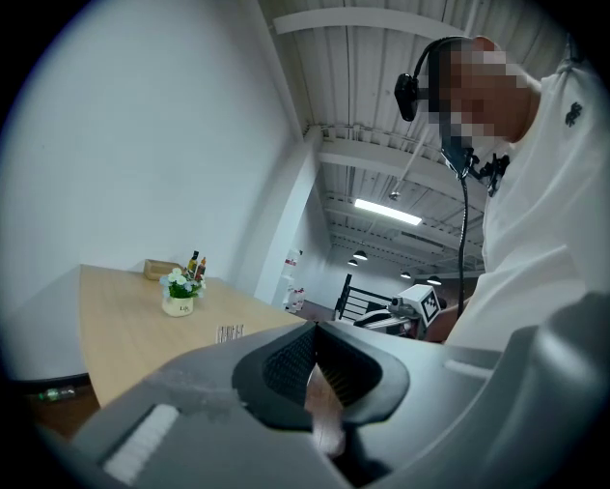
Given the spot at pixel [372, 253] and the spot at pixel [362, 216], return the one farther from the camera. the spot at pixel [372, 253]
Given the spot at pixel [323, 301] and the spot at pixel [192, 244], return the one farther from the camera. the spot at pixel [323, 301]
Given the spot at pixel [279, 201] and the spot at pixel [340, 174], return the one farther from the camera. the spot at pixel [340, 174]
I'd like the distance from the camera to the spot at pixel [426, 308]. 0.24 metres
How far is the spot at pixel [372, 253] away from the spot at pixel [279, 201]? 3.75 metres
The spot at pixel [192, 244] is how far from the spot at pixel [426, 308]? 1.23 metres
